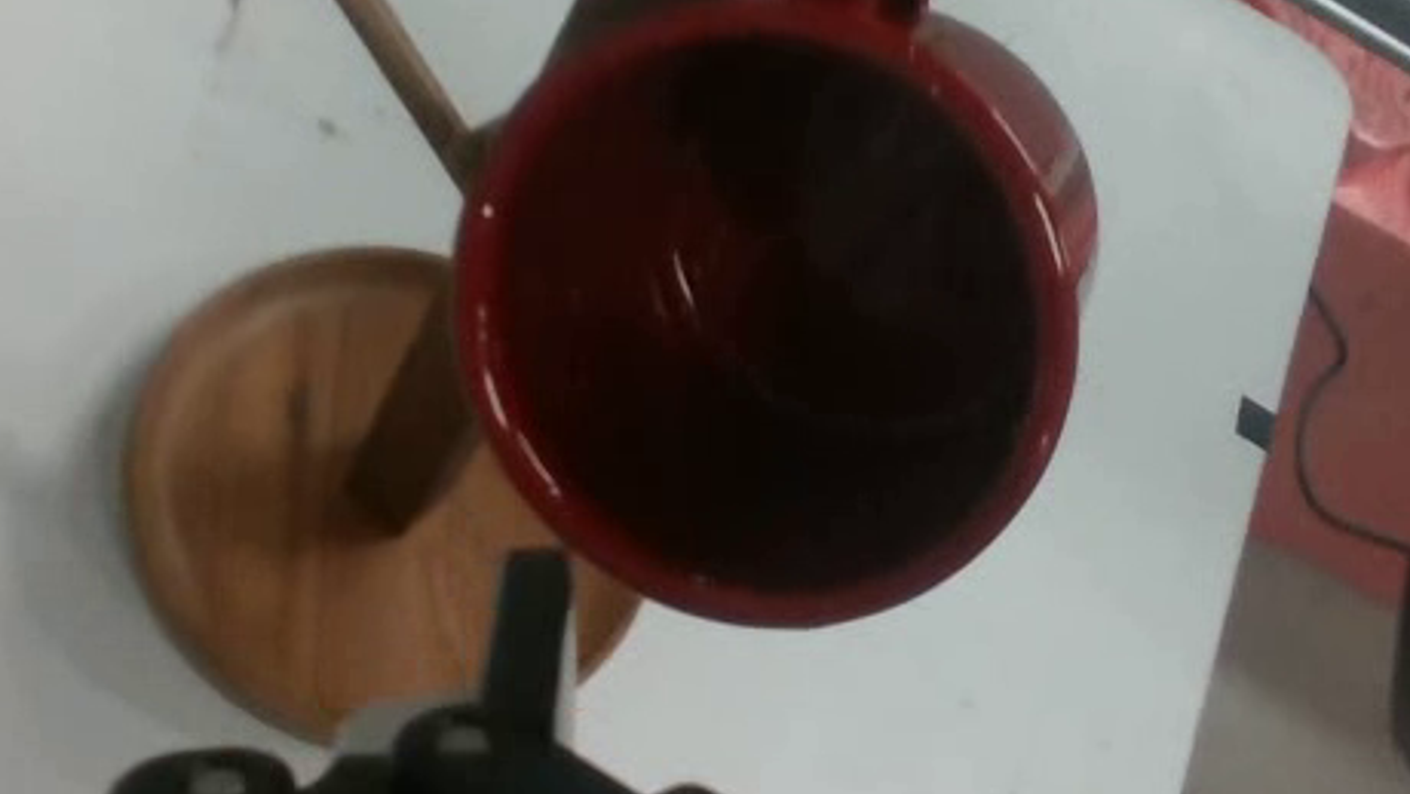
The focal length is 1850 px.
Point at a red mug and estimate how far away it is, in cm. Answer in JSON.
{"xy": [780, 234], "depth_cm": 34.6}
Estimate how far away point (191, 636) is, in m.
0.46
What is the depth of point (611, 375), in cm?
33.0
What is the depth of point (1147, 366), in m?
0.65
